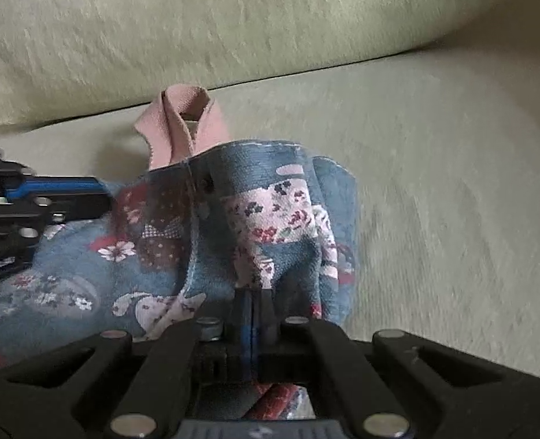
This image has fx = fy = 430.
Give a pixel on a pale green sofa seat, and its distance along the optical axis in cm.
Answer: x=499, y=185, 20.1 centimeters
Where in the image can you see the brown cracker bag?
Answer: This image doesn't seem to have a brown cracker bag in it.
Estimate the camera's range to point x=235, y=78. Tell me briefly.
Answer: It's about 44.1 centimeters away.
